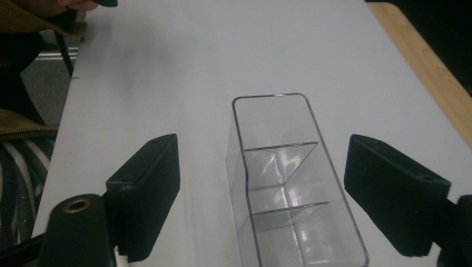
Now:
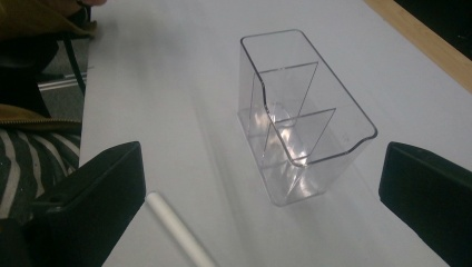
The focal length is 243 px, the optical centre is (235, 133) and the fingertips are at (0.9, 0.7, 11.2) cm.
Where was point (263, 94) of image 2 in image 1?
[245, 181]
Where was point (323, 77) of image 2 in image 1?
[319, 162]
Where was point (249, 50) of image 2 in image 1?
[240, 119]
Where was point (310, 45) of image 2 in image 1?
[311, 115]
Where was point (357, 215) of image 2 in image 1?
out of view
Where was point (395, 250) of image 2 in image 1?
out of view
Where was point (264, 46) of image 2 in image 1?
[259, 110]
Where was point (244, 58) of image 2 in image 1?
[233, 128]
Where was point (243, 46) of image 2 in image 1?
[234, 111]
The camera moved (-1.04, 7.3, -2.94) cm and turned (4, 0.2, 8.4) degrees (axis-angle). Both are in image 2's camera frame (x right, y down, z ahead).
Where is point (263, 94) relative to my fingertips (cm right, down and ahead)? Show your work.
Same point in image 1: (245, 181)
Lens distortion: small
Without the rotation = (245, 181) rotated by (-4, -0.2, -8.4) degrees = (253, 197)
Shift in y = 197 - 94 = 103 px
Pixels from centre = 197 - 133 = 64 px
Depth = (focal length * move down - pixels from centre * move ahead) / shift = (243 * 7.3 - 64 * (-2.94)) / 103 = (1773.9 - (-188.16)) / 103 = 1962.06 / 103 = 19.0 cm
Right of the camera = (x - centre x) * depth / focal length = (263 - 235) * 19.0 / 243 = 2.2 cm
Down from the camera = (y - centre y) * depth / focal length = (94 - 133) * 19.0 / 243 = -3.0 cm
Offset = (right, down, depth) - fingertips = (2.2, -3.0, 19.0) - (0.9, 0.7, 11.2) = (1.3, -3.7, 7.8) cm
Is that point where the fingertips would close? no
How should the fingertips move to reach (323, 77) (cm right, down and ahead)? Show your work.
Same point in image 1: (319, 162)
Lens distortion: small
Without the rotation = (319, 162) rotated by (-4, -0.2, -8.4) degrees = (323, 167)
Shift in y = 167 - 77 = 90 px
Pixels from centre = 167 - 133 = 34 px
Depth = (focal length * move down - pixels from centre * move ahead) / shift = (243 * 7.3 - 34 * (-2.94)) / 90 = (1773.9 - (-99.96)) / 90 = 1873.86 / 90 = 20.8 cm
Right of the camera = (x - centre x) * depth / focal length = (323 - 235) * 20.8 / 243 = 7.5 cm
Down from the camera = (y - centre y) * depth / focal length = (77 - 133) * 20.8 / 243 = -4.8 cm
Offset = (right, down, depth) - fingertips = (7.5, -4.8, 20.8) - (0.9, 0.7, 11.2) = (6.6, -5.5, 9.6) cm
Is that point where the fingertips would close? no
